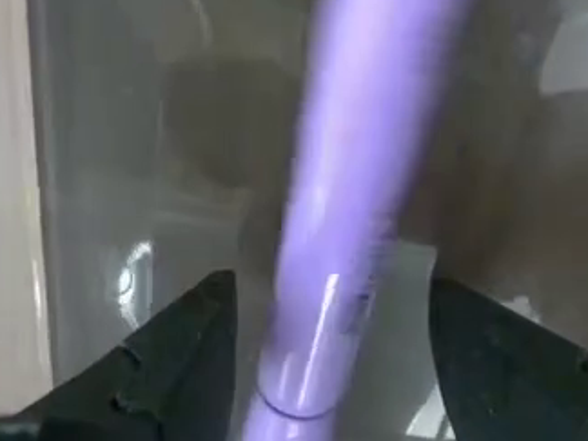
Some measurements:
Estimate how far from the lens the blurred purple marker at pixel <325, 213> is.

9.3 centimeters.

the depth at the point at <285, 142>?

10.8 centimeters.

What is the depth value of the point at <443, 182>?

10.5 centimeters.

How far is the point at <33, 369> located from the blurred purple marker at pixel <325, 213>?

9.5 centimeters.

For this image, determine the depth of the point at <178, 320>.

8.5 centimeters.

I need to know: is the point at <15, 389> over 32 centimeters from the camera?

Nope.

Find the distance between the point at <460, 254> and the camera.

11.0 centimeters.

